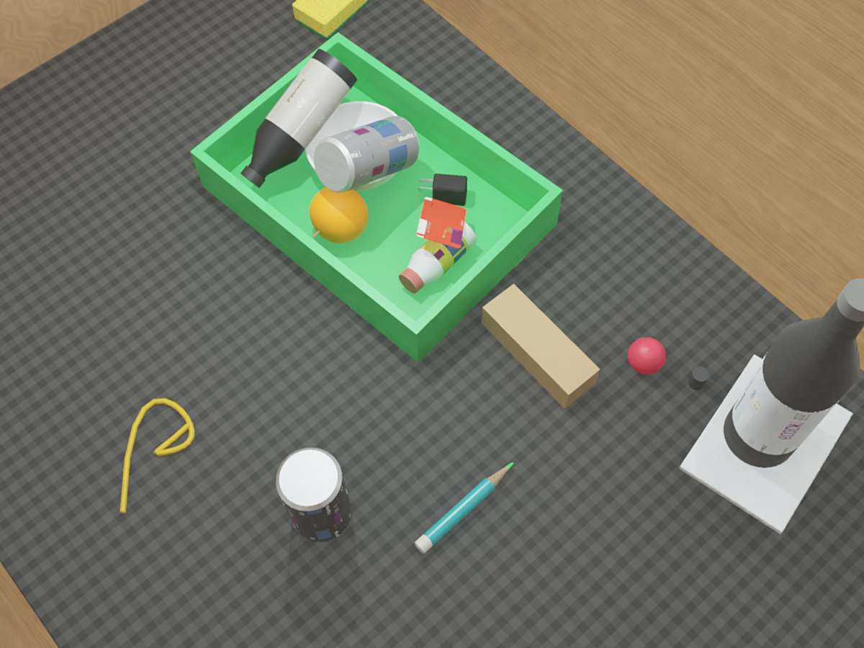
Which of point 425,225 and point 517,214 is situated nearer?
point 425,225

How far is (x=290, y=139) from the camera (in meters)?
1.238

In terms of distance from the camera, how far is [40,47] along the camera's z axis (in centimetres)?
139.9

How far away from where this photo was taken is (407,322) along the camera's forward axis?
1139 millimetres

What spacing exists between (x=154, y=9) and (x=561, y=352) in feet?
2.615

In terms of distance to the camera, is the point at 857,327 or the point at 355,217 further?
the point at 355,217

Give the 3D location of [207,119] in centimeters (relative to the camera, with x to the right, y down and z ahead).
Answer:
(-30.3, -27.6, 137.0)

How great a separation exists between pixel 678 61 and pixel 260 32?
4.345ft

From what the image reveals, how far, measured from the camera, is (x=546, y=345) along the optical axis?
1161 mm

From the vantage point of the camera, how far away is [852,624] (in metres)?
1.053

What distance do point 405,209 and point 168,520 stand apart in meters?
0.479

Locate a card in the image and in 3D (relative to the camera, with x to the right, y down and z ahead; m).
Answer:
[441,222], at (0.012, -0.122, 1.218)

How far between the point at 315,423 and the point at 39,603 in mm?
347

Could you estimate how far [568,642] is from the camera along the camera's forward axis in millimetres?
1048

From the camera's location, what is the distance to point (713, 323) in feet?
3.991

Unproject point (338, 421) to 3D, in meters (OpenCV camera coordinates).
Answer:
(-0.108, 0.112, 1.165)

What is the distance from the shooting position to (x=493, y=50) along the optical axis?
246.7 cm

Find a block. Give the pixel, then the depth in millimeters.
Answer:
[539,345], 1161 millimeters

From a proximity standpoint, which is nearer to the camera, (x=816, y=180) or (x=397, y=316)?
(x=397, y=316)
